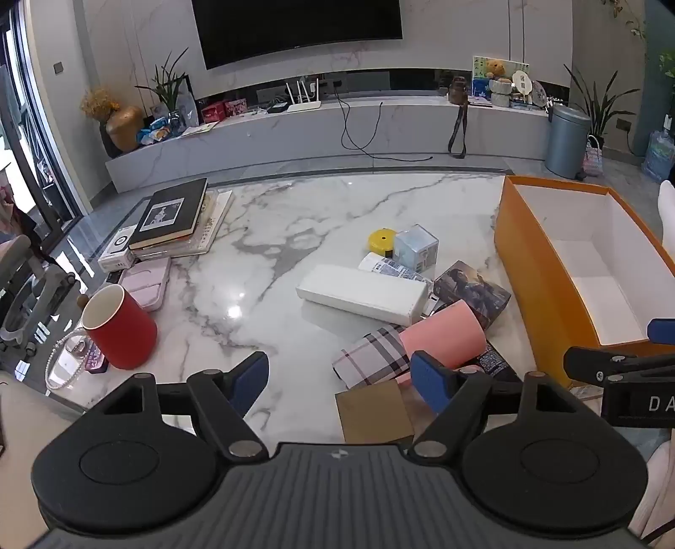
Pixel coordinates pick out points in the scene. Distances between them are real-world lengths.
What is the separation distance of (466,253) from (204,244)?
44.6cm

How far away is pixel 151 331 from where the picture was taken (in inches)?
14.83

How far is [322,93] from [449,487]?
6.758 ft

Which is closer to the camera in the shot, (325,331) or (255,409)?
(255,409)

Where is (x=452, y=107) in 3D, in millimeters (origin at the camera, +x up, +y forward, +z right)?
(977, 1483, 638)

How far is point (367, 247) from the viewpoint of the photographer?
483mm

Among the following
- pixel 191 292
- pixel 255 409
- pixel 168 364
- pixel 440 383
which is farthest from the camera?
pixel 191 292

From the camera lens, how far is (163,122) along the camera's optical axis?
1.755 metres

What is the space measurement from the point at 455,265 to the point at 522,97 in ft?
5.953

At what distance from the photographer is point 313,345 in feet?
1.200

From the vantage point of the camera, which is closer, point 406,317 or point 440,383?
point 440,383

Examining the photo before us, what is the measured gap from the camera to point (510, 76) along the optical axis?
1.413m

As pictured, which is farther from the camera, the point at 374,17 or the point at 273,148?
the point at 273,148

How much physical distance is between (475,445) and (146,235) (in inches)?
23.78

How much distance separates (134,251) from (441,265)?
53.6 centimetres

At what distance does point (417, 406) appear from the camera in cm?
29.5

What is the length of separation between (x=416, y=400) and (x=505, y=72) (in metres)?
2.013

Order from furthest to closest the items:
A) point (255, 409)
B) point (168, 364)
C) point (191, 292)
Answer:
point (191, 292) → point (168, 364) → point (255, 409)

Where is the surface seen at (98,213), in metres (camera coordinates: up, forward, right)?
(0.538, 1.906, -1.883)

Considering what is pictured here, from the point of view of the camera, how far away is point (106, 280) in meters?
0.496

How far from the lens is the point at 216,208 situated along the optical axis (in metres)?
0.618

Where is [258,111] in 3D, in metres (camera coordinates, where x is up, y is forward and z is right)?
(1.092, 1.766, -0.513)

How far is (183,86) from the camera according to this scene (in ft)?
5.465
